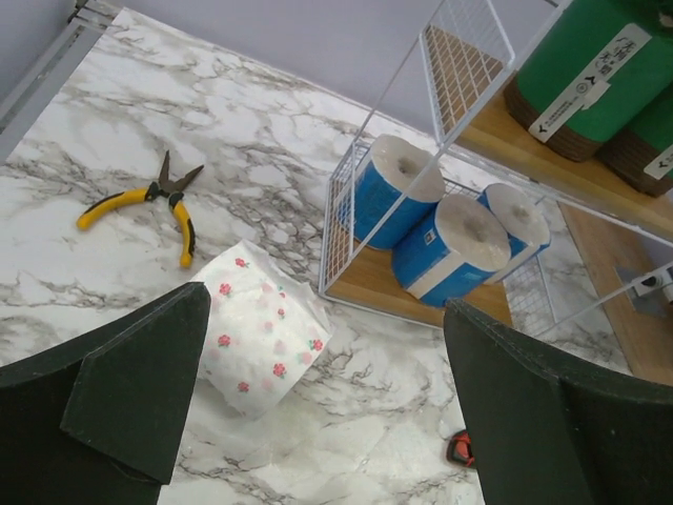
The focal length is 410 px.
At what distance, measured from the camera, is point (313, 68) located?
72.2 centimetres

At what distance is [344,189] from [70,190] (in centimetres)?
30.8

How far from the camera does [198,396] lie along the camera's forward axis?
0.37 m

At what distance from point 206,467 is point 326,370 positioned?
0.15m

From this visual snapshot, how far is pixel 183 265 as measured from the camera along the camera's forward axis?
426mm

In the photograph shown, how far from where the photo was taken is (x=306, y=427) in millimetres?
400

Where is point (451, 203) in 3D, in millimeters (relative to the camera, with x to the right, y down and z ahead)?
(137, -66, 503)

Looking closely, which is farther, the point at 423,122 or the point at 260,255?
the point at 423,122

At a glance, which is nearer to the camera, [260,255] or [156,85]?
[260,255]

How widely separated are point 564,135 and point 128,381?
390 mm

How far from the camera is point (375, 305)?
50.4 cm

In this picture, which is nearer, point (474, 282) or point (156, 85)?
point (474, 282)

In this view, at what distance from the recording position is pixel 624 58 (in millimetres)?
309

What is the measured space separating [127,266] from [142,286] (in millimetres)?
26

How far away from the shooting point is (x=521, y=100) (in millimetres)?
371

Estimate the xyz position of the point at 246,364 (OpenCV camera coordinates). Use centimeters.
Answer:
(-7.2, 8.3, 31.8)

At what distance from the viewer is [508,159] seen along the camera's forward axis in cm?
33.5

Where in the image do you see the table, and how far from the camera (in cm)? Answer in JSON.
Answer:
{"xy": [347, 405], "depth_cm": 43.0}
